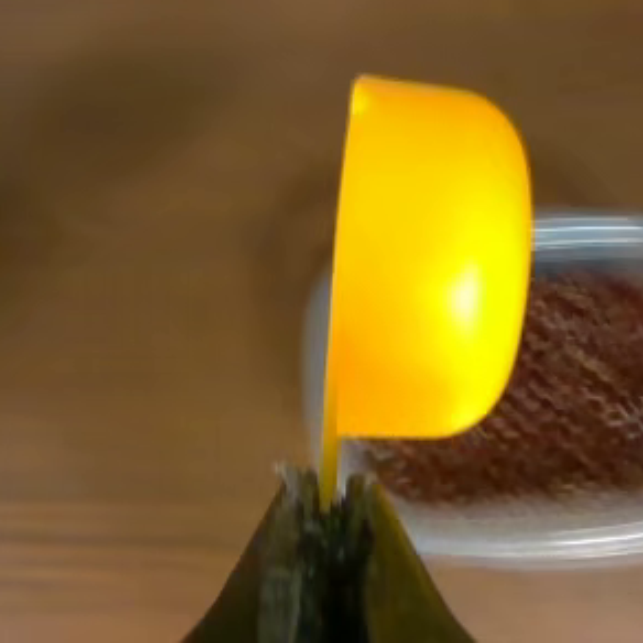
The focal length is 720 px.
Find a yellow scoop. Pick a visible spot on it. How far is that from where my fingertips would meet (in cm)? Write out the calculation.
Where the fingertips would meet: at (338, 508), depth ≈ 9.5 cm
Yellow scoop: at (430, 265), depth ≈ 10.1 cm
Forward = object depth - fingertip depth = 10.1 - 9.5 = 0.6 cm
Right of the fingertips ≈ 1.3 cm
Down from the fingertips ≈ -3.2 cm
Distance = √(forward² + right² + down²) = √(0.6² + 1.3² + (-3.2)²) = 3.5 cm
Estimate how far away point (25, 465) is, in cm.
33.8
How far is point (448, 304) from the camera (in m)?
0.101
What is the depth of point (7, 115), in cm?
39.4
